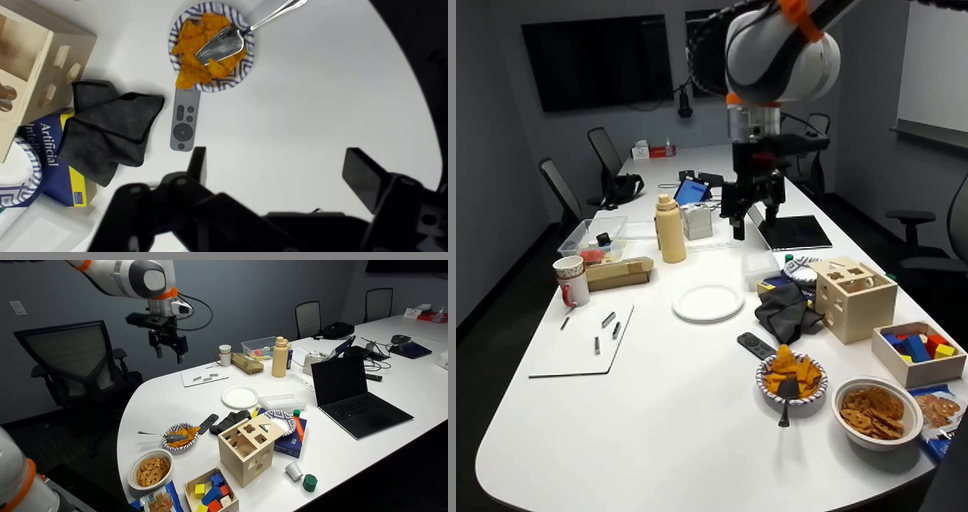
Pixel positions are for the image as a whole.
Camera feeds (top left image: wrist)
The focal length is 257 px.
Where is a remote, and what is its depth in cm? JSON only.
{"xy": [183, 121], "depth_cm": 51.5}
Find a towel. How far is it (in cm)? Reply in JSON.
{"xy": [109, 129], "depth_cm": 45.6}
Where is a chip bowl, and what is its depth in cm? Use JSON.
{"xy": [192, 46], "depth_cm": 43.9}
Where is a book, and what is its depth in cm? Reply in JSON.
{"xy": [49, 157], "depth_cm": 47.2}
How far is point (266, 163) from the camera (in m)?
0.568
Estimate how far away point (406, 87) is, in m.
0.539
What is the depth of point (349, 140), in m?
0.568
